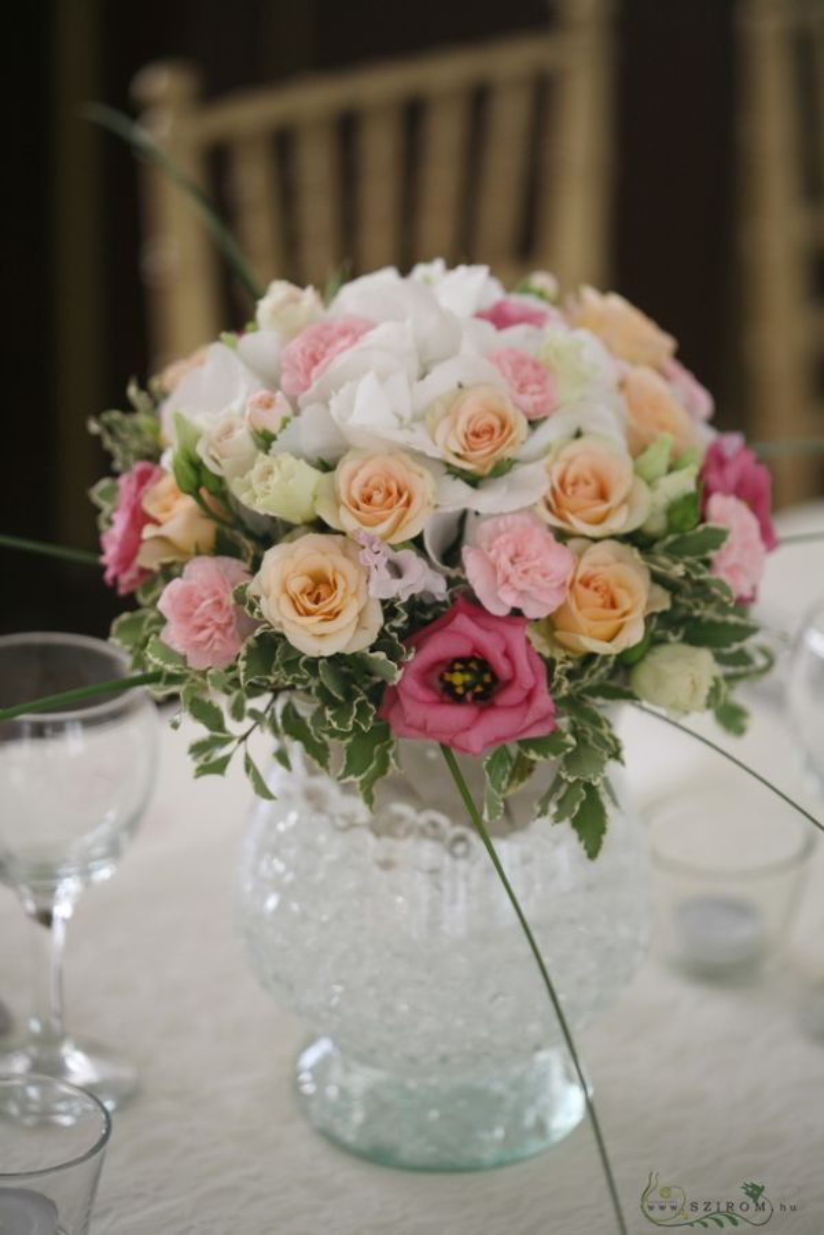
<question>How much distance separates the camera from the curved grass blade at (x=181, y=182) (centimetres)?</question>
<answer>103.7</answer>
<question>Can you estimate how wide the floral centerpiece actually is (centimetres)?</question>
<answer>25.3</answer>
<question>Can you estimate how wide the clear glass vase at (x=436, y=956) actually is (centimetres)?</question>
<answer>16.7</answer>
